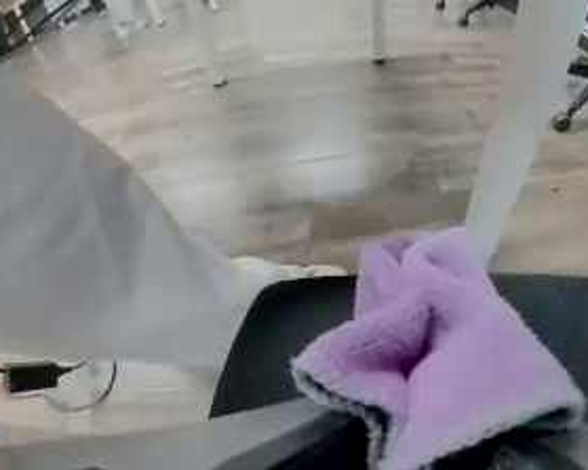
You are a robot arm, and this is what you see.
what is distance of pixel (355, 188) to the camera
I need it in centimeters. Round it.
Roughly 84cm.
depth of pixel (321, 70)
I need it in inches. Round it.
Roughly 51in.
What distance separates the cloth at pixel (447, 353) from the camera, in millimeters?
Roughly 81mm.
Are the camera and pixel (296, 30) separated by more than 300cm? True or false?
False.
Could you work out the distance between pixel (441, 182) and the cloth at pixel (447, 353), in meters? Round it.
Roughly 0.80m.
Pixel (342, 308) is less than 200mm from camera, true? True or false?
True.
